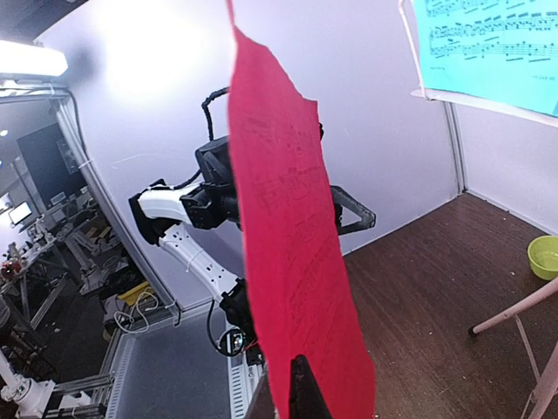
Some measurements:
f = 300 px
[request] Is the point at (370, 248) at a shallower depth than the point at (500, 58)? (Y/N)
[reply] N.
[request] distance camera the point at (141, 72)
Answer in inches. Round it.
[reply] It's roughly 24 inches from the lens.
[request] Camera-wise, the point at (282, 17) or the point at (51, 314), which is closer?
[reply] The point at (282, 17) is nearer the lens.
[request] What depth does the camera see the point at (114, 130) at in inches? Round it.
[reply] Roughly 26 inches from the viewpoint.
